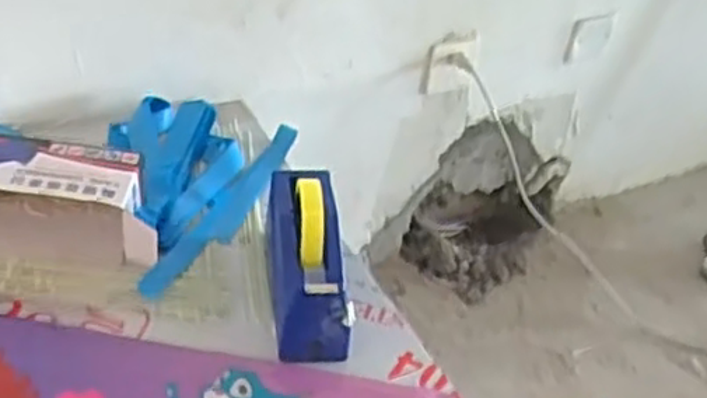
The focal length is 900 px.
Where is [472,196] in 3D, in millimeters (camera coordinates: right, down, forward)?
(236, -4, 1812)

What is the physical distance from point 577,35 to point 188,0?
70.9cm

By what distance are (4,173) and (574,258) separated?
1.06 metres

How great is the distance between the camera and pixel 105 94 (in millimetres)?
1155

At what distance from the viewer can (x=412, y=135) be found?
4.906 ft

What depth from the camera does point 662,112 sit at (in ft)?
5.70

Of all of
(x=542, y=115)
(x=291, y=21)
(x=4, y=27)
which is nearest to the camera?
(x=4, y=27)

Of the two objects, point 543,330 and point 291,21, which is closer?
point 291,21

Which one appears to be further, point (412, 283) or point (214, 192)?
point (412, 283)

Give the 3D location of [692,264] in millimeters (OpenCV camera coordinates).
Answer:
(629, 122, 1716)

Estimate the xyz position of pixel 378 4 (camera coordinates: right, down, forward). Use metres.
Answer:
(0.035, -0.276, 1.301)

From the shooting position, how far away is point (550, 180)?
1.75 meters

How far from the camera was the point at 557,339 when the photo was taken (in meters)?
1.54

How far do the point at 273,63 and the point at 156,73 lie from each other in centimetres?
17.0

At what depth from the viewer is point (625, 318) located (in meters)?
1.61

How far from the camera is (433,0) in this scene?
135.6 centimetres

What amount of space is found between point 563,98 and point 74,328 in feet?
3.38

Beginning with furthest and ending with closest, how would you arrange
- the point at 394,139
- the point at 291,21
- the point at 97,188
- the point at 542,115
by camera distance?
the point at 542,115 → the point at 394,139 → the point at 291,21 → the point at 97,188

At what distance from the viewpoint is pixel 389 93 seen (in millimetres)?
1420

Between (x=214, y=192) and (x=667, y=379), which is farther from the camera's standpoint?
(x=667, y=379)

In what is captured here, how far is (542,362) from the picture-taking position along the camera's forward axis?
151.3 centimetres

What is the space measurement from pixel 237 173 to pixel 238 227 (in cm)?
10.8

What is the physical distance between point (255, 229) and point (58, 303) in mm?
240
